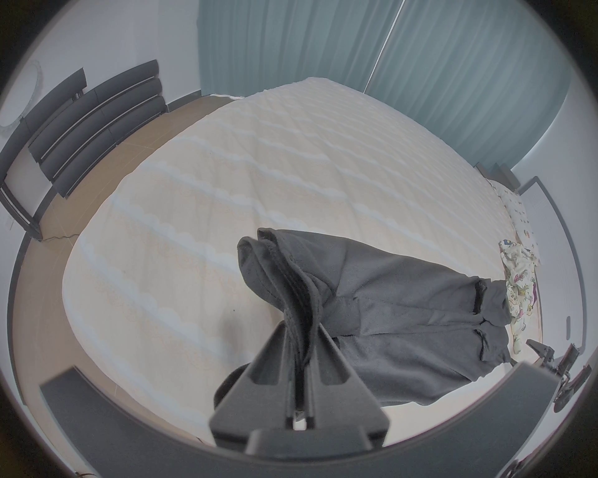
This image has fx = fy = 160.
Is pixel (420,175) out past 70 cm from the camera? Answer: No.
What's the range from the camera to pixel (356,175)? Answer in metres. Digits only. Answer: 0.266
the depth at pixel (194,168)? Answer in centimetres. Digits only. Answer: 19.5
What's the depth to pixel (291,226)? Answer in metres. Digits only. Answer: 0.188
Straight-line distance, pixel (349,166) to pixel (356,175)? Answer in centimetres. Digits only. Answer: 2.3
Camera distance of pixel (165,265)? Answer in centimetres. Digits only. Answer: 13.4
